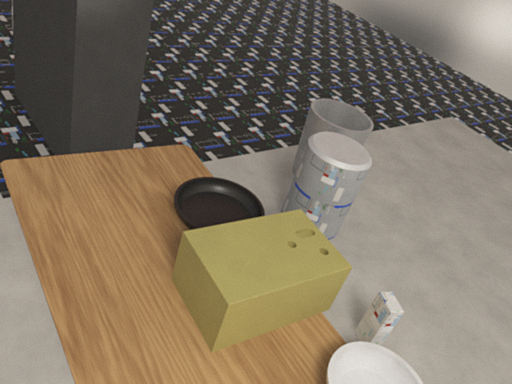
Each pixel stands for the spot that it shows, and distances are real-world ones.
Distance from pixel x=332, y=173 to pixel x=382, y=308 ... 148 mm
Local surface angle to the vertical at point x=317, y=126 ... 3°
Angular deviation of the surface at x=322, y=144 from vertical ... 90°
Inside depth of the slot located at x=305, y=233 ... 4 mm
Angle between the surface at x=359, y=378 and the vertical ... 90°
